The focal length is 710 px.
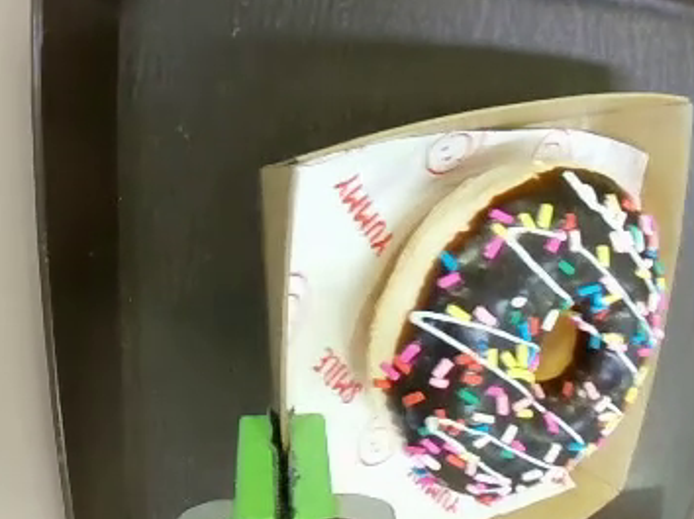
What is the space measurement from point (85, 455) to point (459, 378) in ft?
0.464

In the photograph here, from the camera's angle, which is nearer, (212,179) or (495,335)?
(495,335)

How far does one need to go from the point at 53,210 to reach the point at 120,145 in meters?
0.030

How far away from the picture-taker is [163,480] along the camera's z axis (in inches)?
10.05

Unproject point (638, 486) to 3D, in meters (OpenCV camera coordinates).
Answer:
(0.124, 0.095, 0.273)

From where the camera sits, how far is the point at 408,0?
20.0 cm

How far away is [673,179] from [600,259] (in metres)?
0.040

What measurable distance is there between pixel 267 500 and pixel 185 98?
0.131m

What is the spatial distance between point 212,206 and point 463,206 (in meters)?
0.091

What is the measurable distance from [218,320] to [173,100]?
0.074 m

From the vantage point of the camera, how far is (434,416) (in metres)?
0.167

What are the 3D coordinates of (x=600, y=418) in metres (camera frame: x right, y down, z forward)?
(0.071, 0.044, 0.185)

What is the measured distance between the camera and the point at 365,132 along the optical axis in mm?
213

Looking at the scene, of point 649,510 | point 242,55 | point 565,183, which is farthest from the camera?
point 649,510

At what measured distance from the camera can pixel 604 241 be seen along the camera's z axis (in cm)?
17.0

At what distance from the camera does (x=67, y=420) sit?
0.718 ft

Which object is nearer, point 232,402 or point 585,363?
point 585,363

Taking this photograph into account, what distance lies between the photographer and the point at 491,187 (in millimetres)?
158

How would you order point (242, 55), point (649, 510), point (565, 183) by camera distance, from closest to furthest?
point (565, 183) < point (242, 55) < point (649, 510)

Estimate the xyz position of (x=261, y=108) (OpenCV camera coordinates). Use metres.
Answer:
(-0.025, -0.045, 0.207)

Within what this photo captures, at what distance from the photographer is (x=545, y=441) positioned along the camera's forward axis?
18.1 centimetres

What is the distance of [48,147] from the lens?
185 millimetres
